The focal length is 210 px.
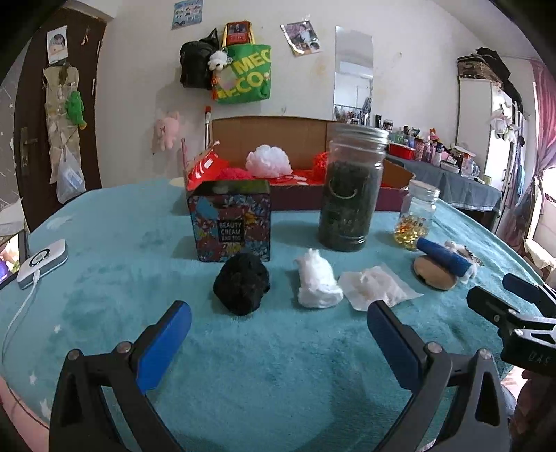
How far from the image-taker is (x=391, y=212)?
0.33m

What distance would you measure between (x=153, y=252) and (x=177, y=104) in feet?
4.45

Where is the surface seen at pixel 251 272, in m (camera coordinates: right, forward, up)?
(-0.018, 0.144, -0.021)

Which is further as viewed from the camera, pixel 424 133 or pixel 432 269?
pixel 424 133

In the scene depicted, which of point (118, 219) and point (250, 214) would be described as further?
point (118, 219)

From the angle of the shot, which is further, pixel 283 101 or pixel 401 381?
pixel 283 101

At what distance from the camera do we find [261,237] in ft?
0.61

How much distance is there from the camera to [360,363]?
0.353 feet

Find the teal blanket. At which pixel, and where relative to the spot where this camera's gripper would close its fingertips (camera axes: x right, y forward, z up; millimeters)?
(243, 364), offset (-20, -23, -37)

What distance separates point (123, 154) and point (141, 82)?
1.792 feet

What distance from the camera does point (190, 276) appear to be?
17.3 cm

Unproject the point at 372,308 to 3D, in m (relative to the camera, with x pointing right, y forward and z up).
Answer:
(0.050, 0.100, -0.035)

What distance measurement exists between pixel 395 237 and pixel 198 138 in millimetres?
1358

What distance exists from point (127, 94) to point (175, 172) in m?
0.74

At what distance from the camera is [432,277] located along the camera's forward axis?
0.17 metres

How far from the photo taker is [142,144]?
3.805ft

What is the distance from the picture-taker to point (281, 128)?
468 millimetres

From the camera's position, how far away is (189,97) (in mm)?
1057
